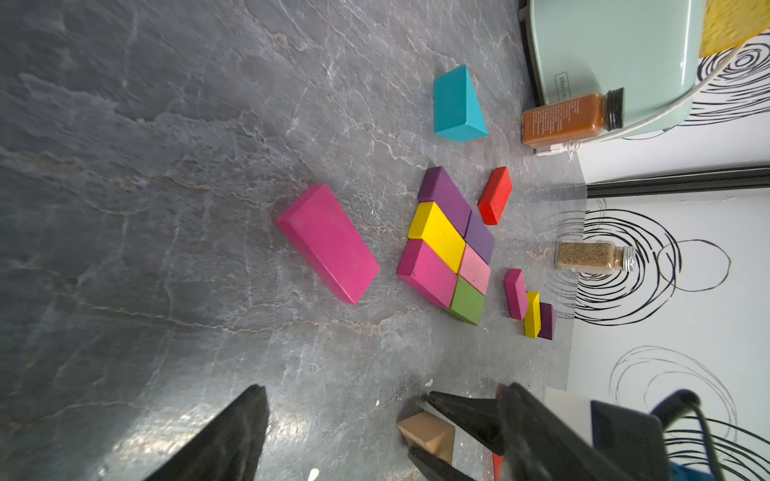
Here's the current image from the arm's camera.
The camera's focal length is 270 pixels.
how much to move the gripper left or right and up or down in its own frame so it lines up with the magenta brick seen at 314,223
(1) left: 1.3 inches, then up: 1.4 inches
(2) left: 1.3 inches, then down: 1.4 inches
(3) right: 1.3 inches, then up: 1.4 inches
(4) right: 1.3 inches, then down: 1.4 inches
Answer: (1) left: 1.3 inches, then up: 1.4 inches
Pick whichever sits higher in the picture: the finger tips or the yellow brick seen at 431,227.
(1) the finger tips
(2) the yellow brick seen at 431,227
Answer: (2) the yellow brick seen at 431,227
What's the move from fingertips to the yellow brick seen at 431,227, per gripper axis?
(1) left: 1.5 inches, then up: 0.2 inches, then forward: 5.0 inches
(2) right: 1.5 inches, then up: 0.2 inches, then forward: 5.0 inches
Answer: (2) right: 1.5 inches, then up: 0.2 inches, then forward: 5.0 inches
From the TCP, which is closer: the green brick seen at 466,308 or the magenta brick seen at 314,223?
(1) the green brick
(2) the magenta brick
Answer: (2) the magenta brick
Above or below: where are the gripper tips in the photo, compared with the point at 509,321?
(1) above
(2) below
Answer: (2) below
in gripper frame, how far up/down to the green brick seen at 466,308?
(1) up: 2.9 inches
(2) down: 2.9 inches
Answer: (2) down: 2.9 inches
